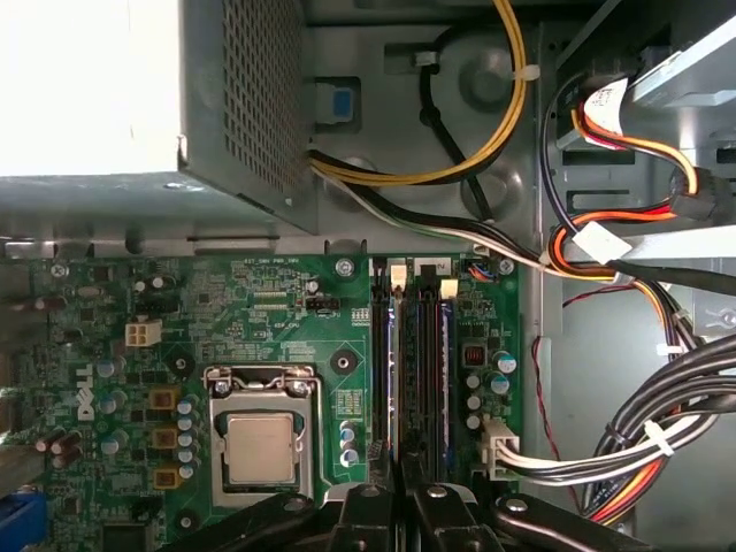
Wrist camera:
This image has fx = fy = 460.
- Which of these two is further from the camera: pixel x=190, y=100, pixel x=508, y=284?
= pixel x=508, y=284
- camera to pixel x=411, y=369 distance pls
Use cm. Roughly is fine. Leave out the unit.
= 20
- I want to know how far pixel x=306, y=167 is from the camera. Use cm. Roughly is fine. Leave out the unit.
= 19
- Tell me how far into the scene pixel x=377, y=284 sits, measured from the camera. Use cm. Roughly is fine. Leave out the unit.
= 20
